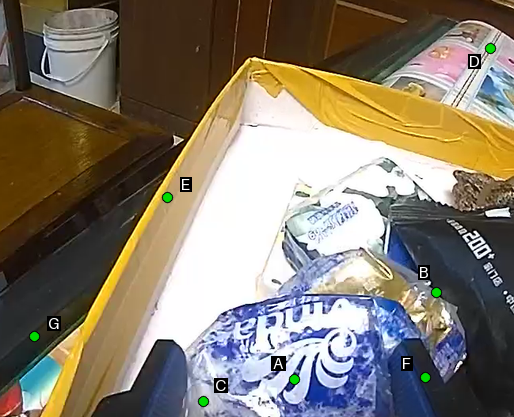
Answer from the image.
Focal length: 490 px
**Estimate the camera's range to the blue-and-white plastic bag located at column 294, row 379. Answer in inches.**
4.4in

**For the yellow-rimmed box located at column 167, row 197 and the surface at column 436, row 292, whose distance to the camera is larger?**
The yellow-rimmed box located at column 167, row 197

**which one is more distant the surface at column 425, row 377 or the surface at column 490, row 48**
The surface at column 490, row 48

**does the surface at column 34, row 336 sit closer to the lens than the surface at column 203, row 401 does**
No

